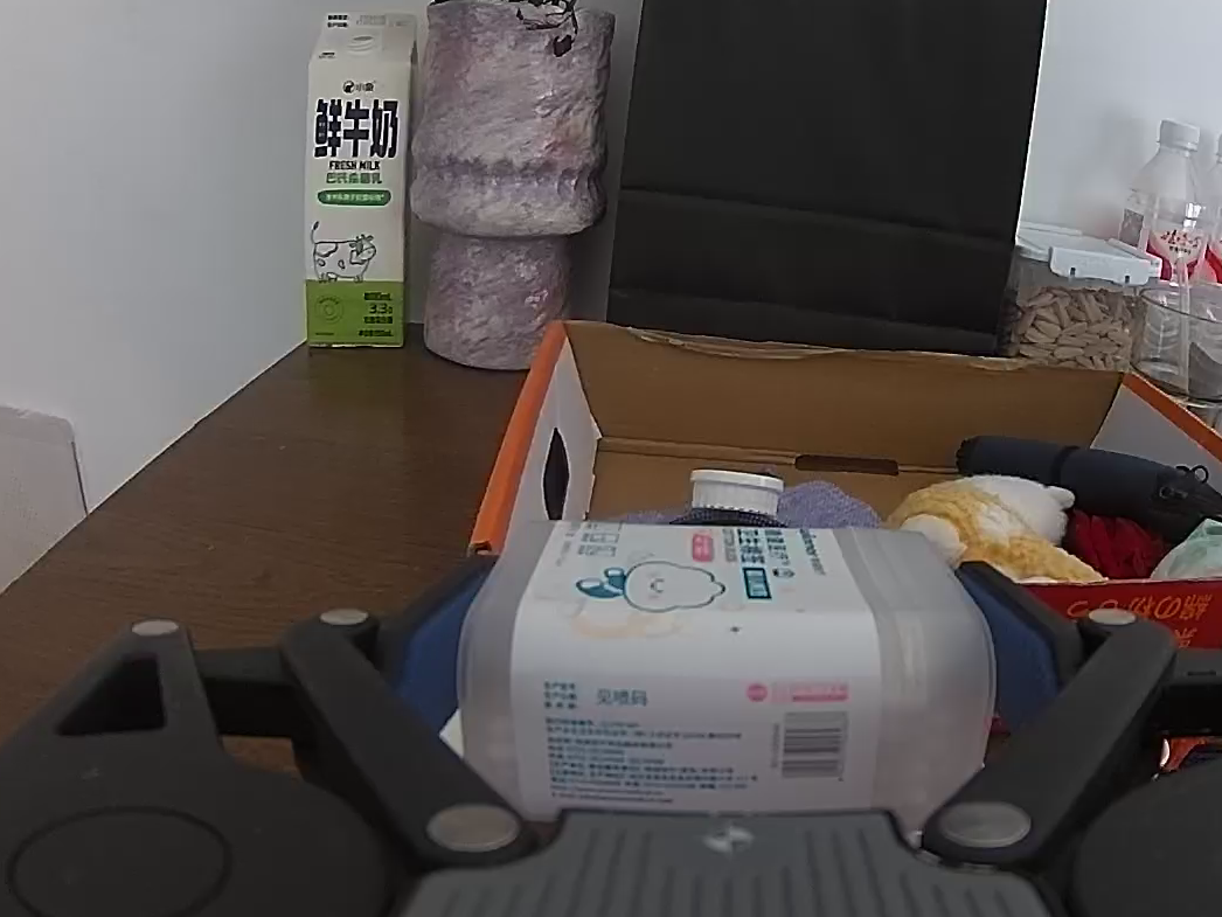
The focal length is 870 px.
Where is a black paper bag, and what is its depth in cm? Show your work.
Location: (823, 125)
Endpoints: (628, 103), (1028, 148)
Apparent size = √((1028 - 628)² + (148 - 103)²) = 403 px
True size ≈ 25.5 cm
Depth = focal length × true size / apparent size = 870 × 25.5 / 403 = 55.0 cm
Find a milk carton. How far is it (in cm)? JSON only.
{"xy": [358, 183], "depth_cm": 55.1}
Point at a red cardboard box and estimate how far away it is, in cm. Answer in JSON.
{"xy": [856, 366], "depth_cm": 46.9}
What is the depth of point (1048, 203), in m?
0.661
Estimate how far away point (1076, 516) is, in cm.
37.5
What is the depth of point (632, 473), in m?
0.450
